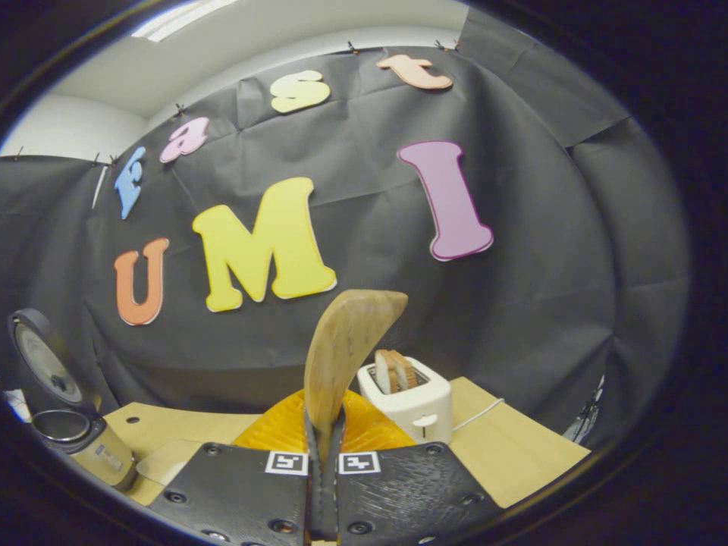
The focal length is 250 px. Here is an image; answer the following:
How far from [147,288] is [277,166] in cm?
58.6

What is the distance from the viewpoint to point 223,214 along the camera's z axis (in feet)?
1.870

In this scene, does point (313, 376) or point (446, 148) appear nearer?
point (313, 376)

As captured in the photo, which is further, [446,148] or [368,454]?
[446,148]

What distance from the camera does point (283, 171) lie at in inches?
22.67

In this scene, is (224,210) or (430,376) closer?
(430,376)

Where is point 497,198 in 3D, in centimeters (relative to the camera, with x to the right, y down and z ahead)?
(33.0, -20.8, 52.0)

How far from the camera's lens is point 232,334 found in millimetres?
537

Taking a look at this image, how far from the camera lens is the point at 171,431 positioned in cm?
38.7

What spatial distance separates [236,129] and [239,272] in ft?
1.853

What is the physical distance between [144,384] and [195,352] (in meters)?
0.372

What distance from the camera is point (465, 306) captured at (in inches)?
20.82

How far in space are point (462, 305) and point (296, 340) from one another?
387 mm

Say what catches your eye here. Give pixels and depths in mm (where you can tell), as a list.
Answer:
- toaster [409,400]: 309 mm
- wooden spoon [345,356]: 92 mm
- cooker [73,436]

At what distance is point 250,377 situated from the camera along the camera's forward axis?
53.1 cm

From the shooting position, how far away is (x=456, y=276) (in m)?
0.519

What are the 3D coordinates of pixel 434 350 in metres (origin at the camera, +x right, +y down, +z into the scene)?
(0.172, 0.198, 0.542)

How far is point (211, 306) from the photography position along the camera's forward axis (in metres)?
0.547
